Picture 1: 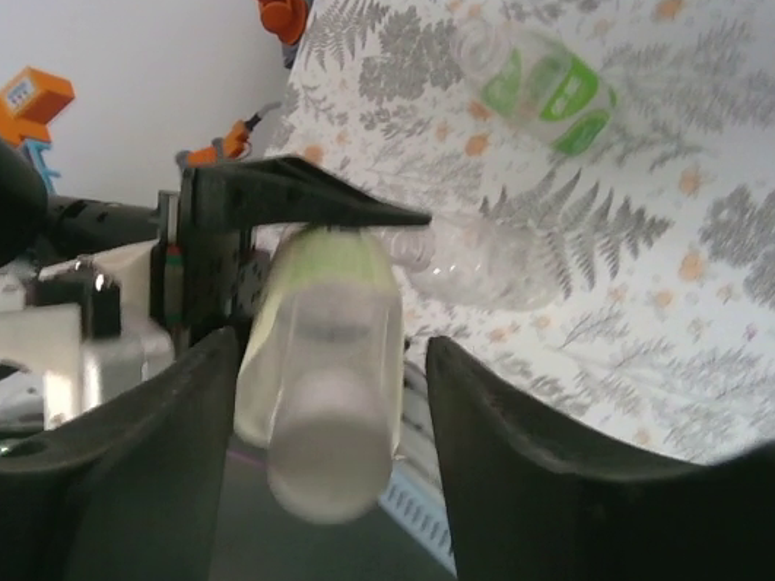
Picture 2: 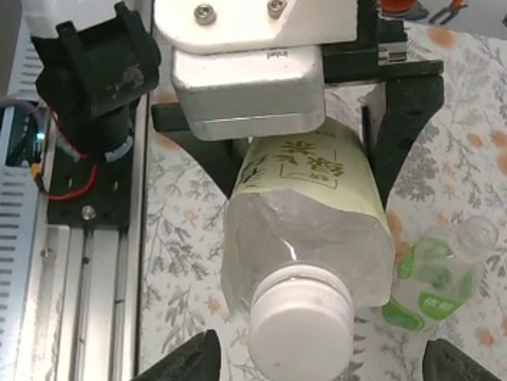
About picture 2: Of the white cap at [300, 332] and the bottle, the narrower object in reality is the white cap.
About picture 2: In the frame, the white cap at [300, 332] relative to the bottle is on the left.
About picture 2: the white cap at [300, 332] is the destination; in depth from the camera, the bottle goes closer
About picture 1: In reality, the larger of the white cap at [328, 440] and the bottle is the bottle.
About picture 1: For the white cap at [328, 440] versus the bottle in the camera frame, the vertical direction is down.
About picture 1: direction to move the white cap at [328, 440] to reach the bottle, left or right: right
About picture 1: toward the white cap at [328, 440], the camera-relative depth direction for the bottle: closer
